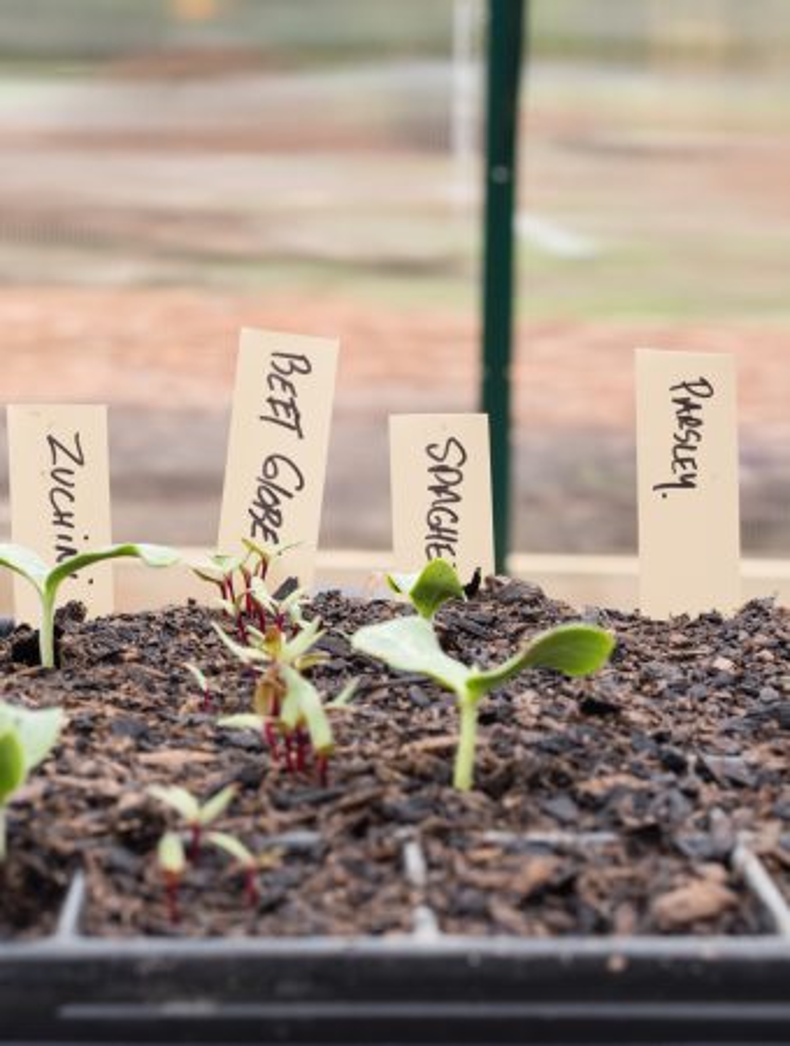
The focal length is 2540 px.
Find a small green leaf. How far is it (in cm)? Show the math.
Location: (412, 652)
Endpoints: (361, 628), (468, 677)
Size in the image = √((468 − 361)² + (677 − 628)²) = 118 px
Physical size ≈ 1.9 cm
Distance from the camera = focal length × physical size / size in the image = 2540 × 1.9 / 118 = 40.9 cm
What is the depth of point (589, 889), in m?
0.379
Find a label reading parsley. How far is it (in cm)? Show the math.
Location: (686, 484)
Endpoints: (684, 354), (691, 612)
Size in the image = √((691 − 684)² + (612 − 354)²) = 258 px
Physical size ≈ 5.6 cm
Distance from the camera = focal length × physical size / size in the image = 2540 × 5.6 / 258 = 55.1 cm
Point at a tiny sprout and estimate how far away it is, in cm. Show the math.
Location: (472, 679)
Endpoints: (356, 649), (605, 663)
Size in the image = √((605 − 356)² + (663 − 649)²) = 249 px
Physical size ≈ 4.1 cm
Distance from the camera = focal length × physical size / size in the image = 2540 × 4.1 / 249 = 41.8 cm
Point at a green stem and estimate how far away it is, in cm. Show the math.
Location: (465, 744)
Endpoints: (463, 791), (470, 698)
Size in the image = √((470 − 463)² + (791 − 698)²) = 93 px
Physical size ≈ 1.5 cm
Distance from the camera = focal length × physical size / size in the image = 2540 × 1.5 / 93 = 41.0 cm
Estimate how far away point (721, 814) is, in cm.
40.6
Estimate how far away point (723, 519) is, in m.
0.555
